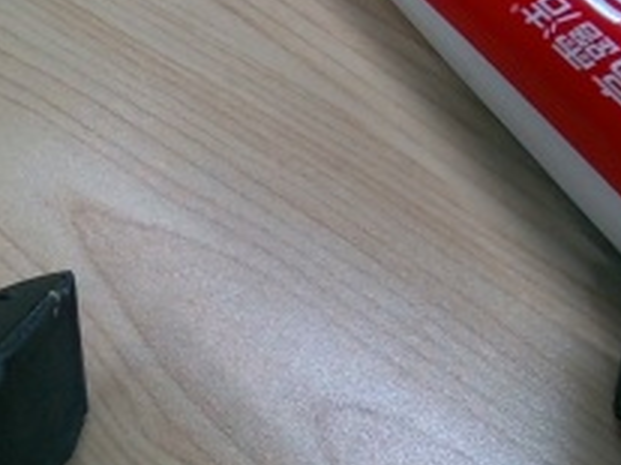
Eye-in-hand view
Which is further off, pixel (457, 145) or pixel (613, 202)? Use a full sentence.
Out of pixel (457, 145) and pixel (613, 202), the one further from the camera is pixel (457, 145).
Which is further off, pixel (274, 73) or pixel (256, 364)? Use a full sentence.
Out of pixel (274, 73) and pixel (256, 364), the one further from the camera is pixel (274, 73).
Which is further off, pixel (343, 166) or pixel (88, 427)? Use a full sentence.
Out of pixel (343, 166) and pixel (88, 427), the one further from the camera is pixel (343, 166).
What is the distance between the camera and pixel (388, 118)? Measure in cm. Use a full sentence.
From where the picture was taken, pixel (388, 118) is about 13.1 cm away.
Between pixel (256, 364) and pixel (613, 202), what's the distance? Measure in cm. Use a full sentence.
The vector from pixel (256, 364) to pixel (613, 202) has a length of 6.0 cm.
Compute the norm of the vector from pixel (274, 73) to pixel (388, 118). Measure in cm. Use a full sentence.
distance from pixel (274, 73) to pixel (388, 118) is roughly 2.6 cm
